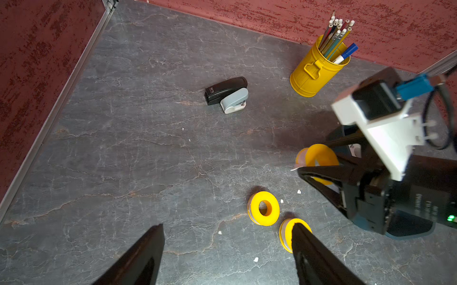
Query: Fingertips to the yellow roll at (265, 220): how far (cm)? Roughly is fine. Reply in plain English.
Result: The yellow roll at (265, 220) is located 23 centimeters from the end effector's fingertips.
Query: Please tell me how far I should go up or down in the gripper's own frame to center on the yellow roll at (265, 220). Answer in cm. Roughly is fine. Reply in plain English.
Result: In the gripper's frame, the vertical correction needed to align with the yellow roll at (265, 220) is 17 centimeters down.
